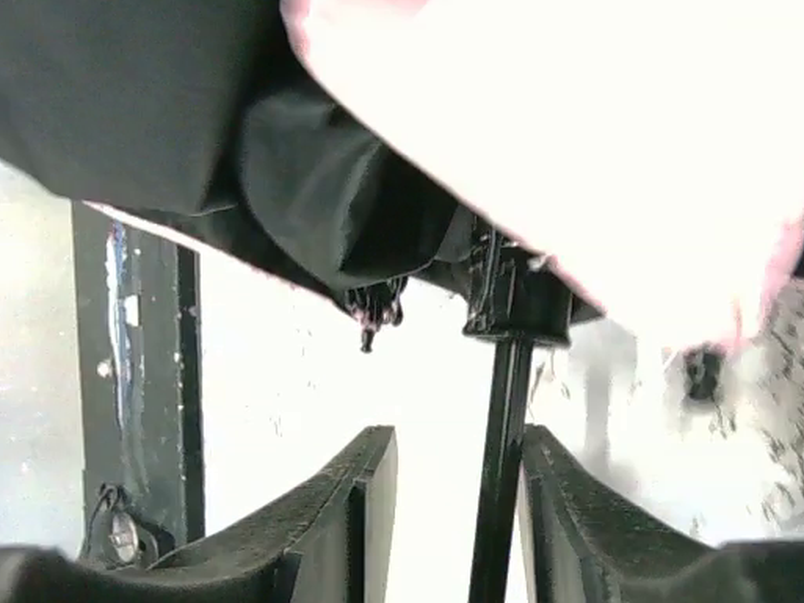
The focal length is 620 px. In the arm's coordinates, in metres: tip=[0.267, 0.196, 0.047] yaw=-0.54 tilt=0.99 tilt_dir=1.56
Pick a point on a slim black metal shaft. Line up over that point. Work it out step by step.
Slim black metal shaft: at (500, 450)
Where the gripper would land: (539, 418)
Offset right in the picture: about 0.021 m (measured in the arm's xy plane; from this camera angle, the point appears left of the landing spot)
Offset up in the picture: about 0.001 m
Picture right, in the arm's axes = (cos(yaw), sin(yaw)) = (cos(-0.54), sin(-0.54)) = (0.858, -0.514)
Picture up, in the arm's axes = (-sin(yaw), cos(yaw)) = (0.514, 0.858)
Move = offset right * picture right + offset up * picture up = 0.021 * (0.858, -0.514) + 0.001 * (0.514, 0.858) = (0.019, -0.010) m
New position = tip + move = (0.267, 0.196) + (0.019, -0.010) = (0.286, 0.186) m
Length of the move = sqrt(0.019^2 + (-0.010)^2) = 0.021 m
Already lined up (within 0.02 m)? 0.021 >= 0.02, so no
